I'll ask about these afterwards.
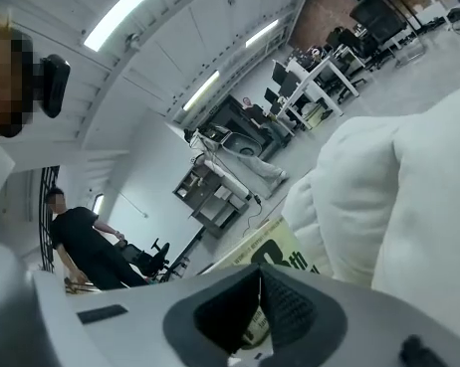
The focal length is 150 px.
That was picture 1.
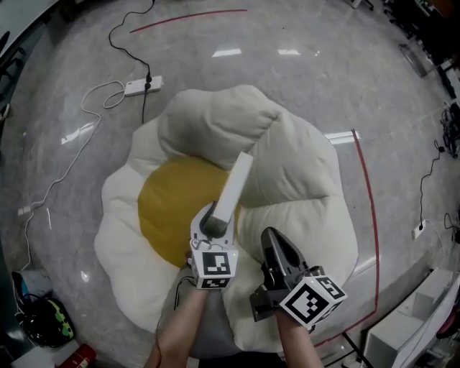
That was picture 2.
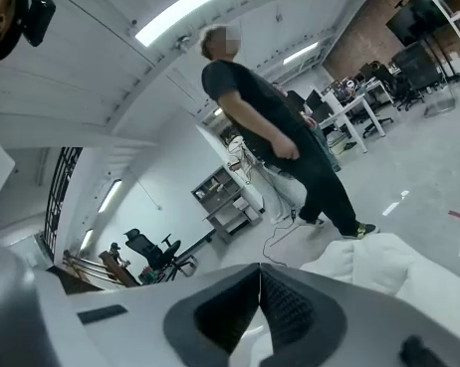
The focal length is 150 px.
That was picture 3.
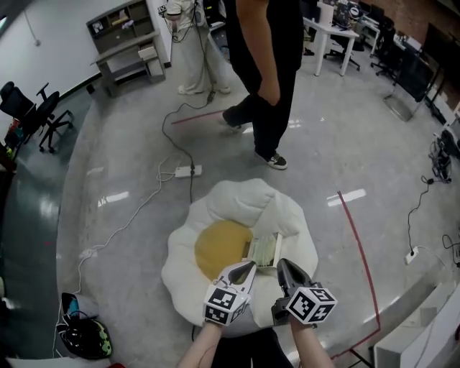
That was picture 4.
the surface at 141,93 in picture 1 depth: 8.4 feet.
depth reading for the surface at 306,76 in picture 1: 5.4 feet.
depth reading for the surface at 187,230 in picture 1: 10.9 feet.
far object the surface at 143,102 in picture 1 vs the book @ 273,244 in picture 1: The surface at 143,102 in picture 1.
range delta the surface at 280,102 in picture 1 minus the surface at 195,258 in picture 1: 3.1 feet.
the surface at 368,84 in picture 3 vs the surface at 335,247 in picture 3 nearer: The surface at 335,247 in picture 3.
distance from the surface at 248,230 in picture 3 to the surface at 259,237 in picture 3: 2.0 feet.
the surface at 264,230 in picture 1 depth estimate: 0.7 feet.
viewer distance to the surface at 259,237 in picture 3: 7.0 feet.
